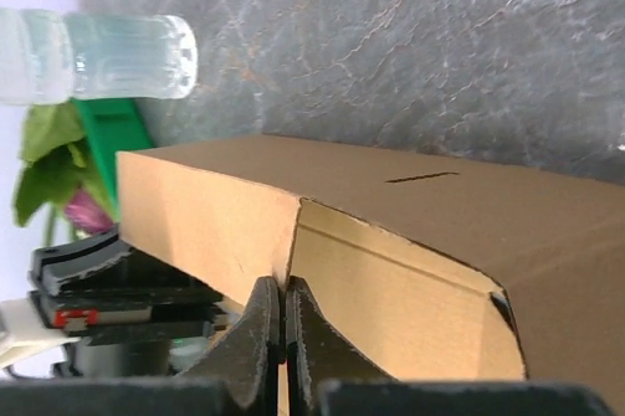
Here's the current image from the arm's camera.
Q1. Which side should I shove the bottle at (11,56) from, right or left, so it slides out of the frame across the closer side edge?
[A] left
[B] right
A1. B

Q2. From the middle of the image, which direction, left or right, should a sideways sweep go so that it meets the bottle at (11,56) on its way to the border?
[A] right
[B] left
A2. B

